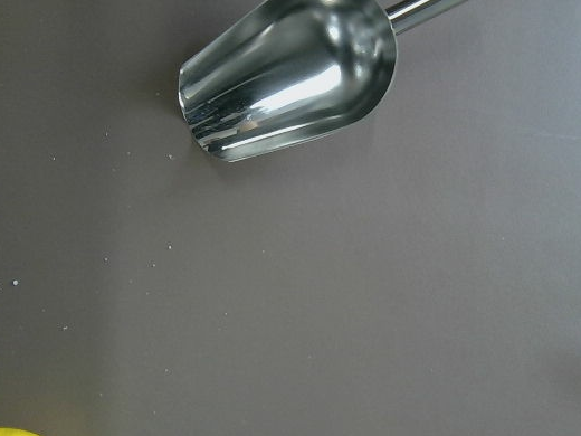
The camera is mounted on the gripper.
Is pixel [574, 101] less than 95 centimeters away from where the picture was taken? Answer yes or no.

Yes.

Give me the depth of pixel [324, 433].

Approximately 38.8 centimeters.

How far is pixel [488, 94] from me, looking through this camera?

Approximately 39.0 centimeters.

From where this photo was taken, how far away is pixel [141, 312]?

Approximately 36.4 centimeters.

